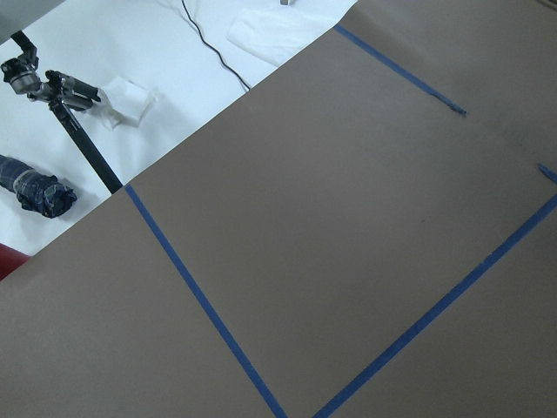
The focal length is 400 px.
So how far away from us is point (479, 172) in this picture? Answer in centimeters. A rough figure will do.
Around 48 cm.
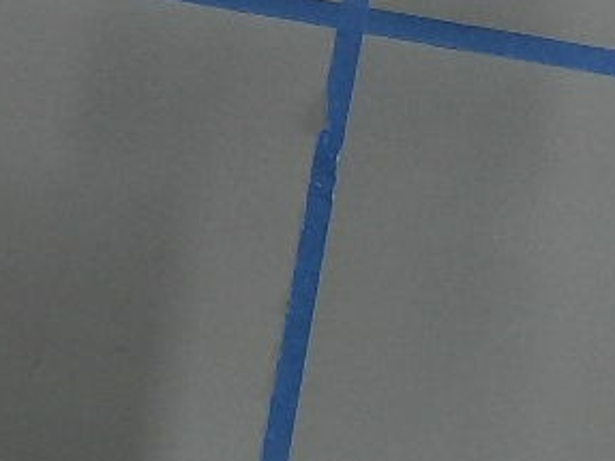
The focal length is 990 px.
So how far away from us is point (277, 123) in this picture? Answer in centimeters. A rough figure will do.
Around 38 cm.
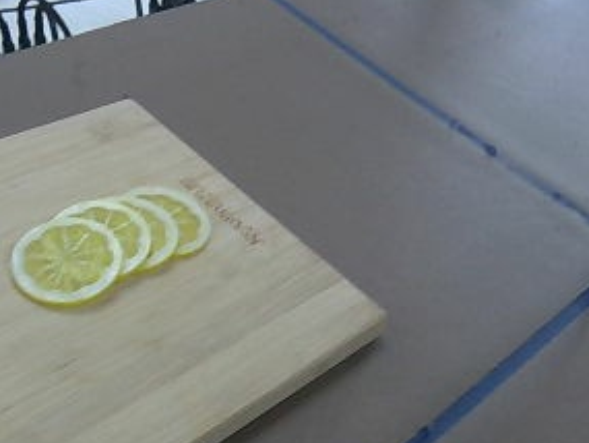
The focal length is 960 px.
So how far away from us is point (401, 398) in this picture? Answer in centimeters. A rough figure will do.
Around 54 cm.
